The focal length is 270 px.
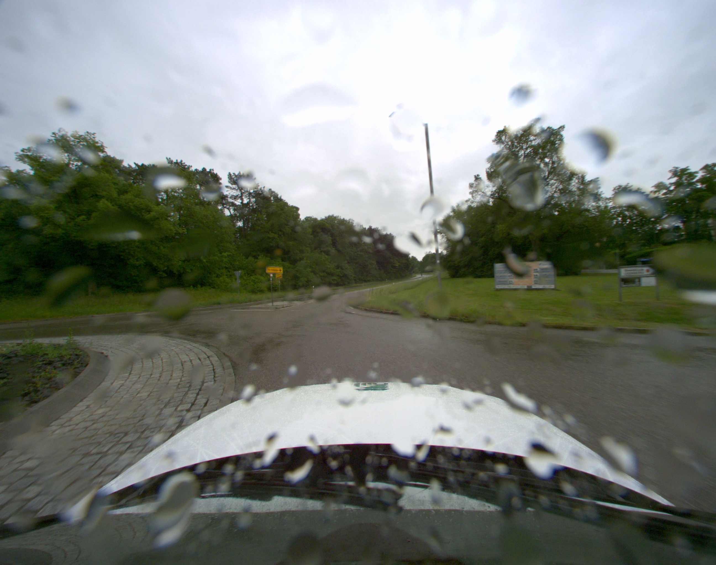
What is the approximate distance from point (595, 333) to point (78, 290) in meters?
35.8

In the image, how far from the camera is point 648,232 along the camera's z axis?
156ft

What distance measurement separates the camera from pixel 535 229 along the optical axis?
3711 centimetres

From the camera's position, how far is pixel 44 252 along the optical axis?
2227 cm

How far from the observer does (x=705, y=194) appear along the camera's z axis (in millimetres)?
41051

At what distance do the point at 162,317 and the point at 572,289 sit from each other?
24.5 metres

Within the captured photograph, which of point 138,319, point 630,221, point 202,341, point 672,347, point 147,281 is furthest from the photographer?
point 630,221

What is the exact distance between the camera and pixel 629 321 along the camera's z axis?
8669 millimetres

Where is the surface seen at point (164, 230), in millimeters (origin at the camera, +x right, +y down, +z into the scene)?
(-16398, -4137, 22165)

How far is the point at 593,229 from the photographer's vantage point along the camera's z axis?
39425mm

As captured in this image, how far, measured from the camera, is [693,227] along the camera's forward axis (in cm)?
4475

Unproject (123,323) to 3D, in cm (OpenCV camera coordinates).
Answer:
(-1186, 208, 1328)

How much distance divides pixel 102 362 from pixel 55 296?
27.0 m

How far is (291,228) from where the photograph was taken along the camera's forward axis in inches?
1777

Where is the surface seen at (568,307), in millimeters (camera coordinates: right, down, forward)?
(8088, 1044, 10531)

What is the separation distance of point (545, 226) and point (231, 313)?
37422mm

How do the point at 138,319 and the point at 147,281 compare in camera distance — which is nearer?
the point at 138,319

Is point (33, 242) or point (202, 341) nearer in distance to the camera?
point (202, 341)

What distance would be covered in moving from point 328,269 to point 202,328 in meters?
41.4

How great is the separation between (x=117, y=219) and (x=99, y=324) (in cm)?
919

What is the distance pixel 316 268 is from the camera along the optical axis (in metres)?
49.2

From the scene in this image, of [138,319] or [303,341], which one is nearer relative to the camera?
[303,341]

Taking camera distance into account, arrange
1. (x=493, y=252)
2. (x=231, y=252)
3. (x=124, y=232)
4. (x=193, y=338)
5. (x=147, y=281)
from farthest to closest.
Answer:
(x=493, y=252), (x=231, y=252), (x=147, y=281), (x=124, y=232), (x=193, y=338)
